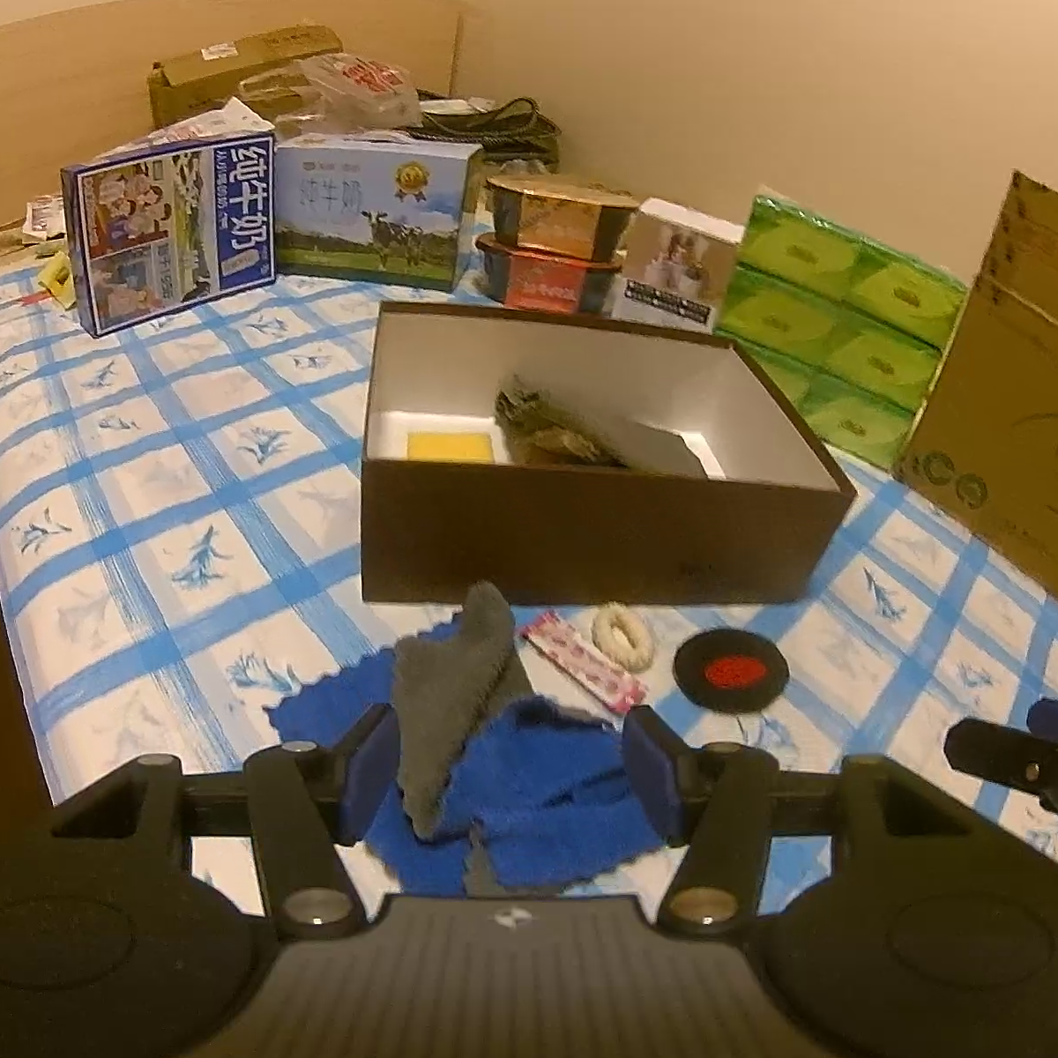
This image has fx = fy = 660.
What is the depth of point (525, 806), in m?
0.32
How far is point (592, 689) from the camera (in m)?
0.41
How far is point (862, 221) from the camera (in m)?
1.02
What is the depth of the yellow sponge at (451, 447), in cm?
53.6
